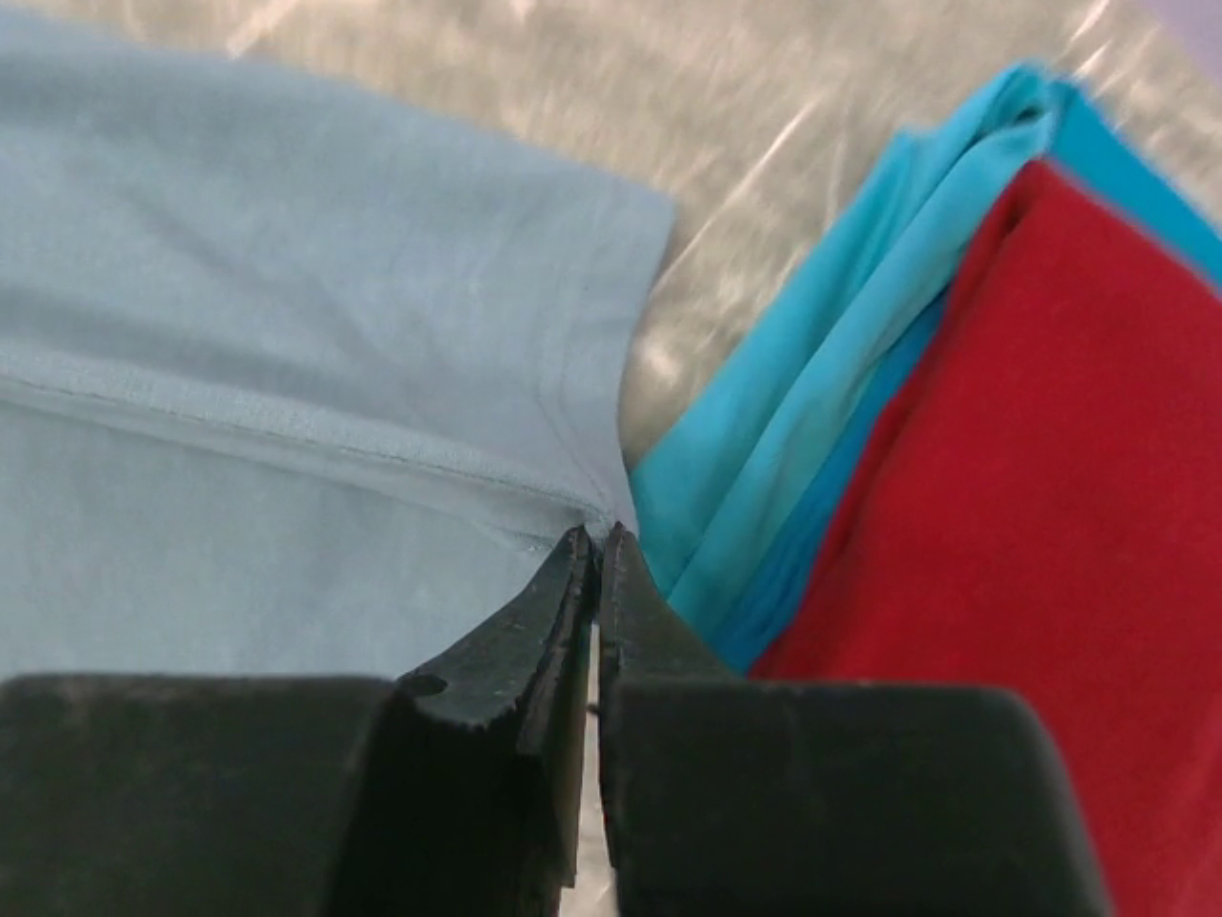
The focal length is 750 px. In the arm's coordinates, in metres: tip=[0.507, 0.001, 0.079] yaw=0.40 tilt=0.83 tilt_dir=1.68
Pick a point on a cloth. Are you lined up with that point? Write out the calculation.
Cloth: pixel (1024, 543)
Where the gripper would land if lowered straight down: (555, 513)
Offset right in the image ≈ 0.111 m
Offset up in the image ≈ -0.007 m
Image right, in the arm's axes = (cos(yaw), sin(yaw)) = (cos(0.40), sin(0.40)) = (0.921, 0.389)
Image up, in the arm's axes = (-sin(yaw), cos(yaw)) = (-0.389, 0.921)
Move = offset right * image right + offset up * image up = 0.111 * (0.921, 0.389) + (-0.007) * (-0.389, 0.921) = (0.105, 0.037) m
Goal = tip + move = (0.507, 0.001) + (0.105, 0.037) = (0.612, 0.038) m
Length of the move = sqrt(0.105^2 + 0.037^2) = 0.111 m
Lined up (within 0.02 m)? 0.111 >= 0.02, so no
